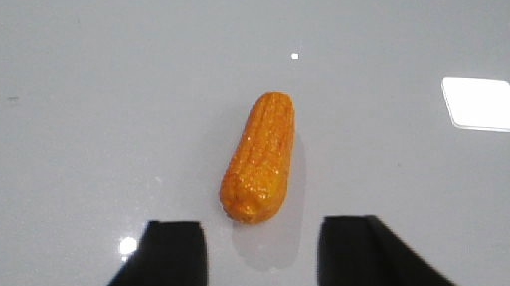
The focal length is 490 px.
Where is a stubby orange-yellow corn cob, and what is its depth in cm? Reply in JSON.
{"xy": [256, 176], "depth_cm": 34.1}
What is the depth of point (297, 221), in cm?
36.5
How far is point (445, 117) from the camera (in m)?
0.450
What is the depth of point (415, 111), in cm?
45.5
